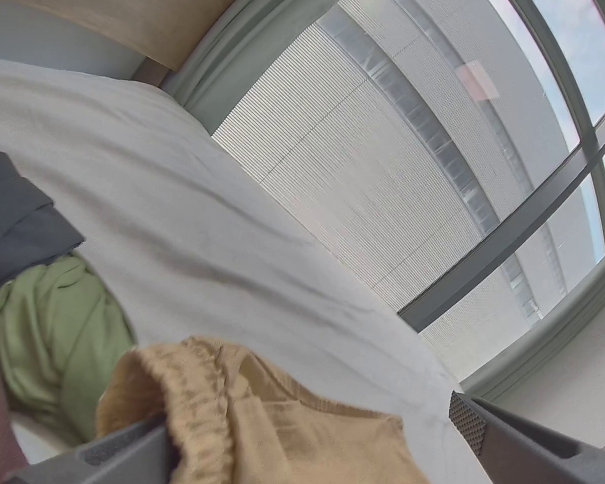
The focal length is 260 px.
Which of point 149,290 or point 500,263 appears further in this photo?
point 500,263

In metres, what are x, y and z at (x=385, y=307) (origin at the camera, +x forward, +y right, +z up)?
(1.100, 0.367, -0.288)

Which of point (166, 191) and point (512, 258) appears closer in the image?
point (166, 191)

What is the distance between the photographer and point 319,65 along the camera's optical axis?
0.97 metres

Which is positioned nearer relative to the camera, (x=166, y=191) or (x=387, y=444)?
(x=387, y=444)

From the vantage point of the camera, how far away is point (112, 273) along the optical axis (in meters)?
0.22

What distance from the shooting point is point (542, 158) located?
3.629ft

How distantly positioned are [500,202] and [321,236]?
1.01m

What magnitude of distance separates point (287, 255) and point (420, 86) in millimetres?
981

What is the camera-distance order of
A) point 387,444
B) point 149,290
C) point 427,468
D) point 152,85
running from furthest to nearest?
point 152,85 → point 427,468 → point 387,444 → point 149,290

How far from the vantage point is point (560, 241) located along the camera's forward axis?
1.16m

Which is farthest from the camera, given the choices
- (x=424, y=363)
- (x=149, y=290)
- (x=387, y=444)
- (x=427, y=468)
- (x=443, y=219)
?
(x=443, y=219)

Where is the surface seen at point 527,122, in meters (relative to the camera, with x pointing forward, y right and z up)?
(1.037, 1.171, 0.675)

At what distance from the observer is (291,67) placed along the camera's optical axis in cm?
97.1

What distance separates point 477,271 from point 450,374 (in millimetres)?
588

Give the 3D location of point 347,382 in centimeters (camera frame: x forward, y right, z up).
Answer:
(39.6, 7.4, -23.5)

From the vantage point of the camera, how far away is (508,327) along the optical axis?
1.33 meters

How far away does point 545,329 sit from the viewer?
121.8 cm

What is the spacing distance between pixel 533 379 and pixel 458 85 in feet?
6.66

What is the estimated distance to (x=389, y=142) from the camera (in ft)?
3.57

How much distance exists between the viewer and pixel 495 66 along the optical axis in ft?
3.11

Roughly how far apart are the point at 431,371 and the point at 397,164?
35.91 inches

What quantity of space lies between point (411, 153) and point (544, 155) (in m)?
0.88
